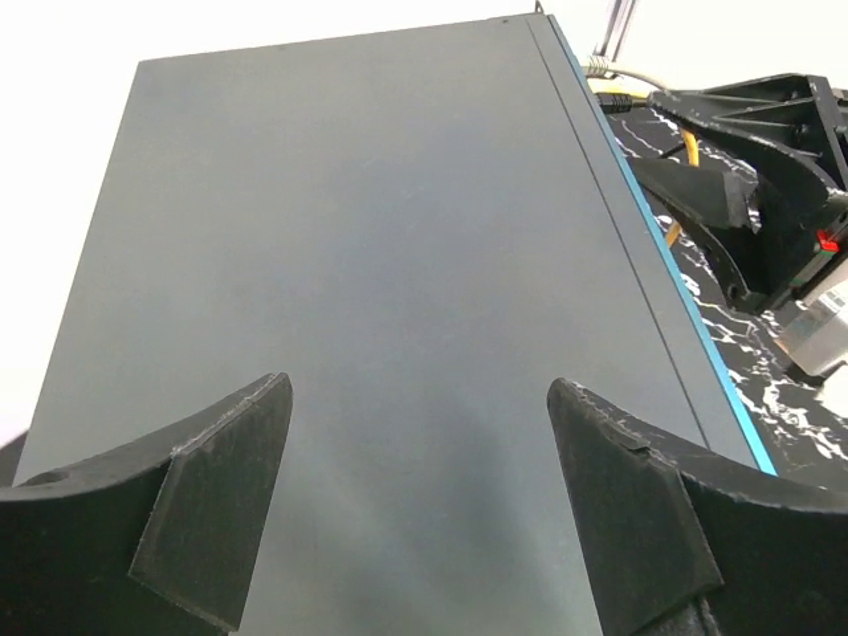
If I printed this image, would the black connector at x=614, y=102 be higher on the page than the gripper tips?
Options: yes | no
yes
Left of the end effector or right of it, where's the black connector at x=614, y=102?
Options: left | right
right
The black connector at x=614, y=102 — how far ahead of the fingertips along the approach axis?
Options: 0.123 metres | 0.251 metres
0.251 metres
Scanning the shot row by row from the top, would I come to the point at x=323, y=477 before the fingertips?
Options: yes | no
no
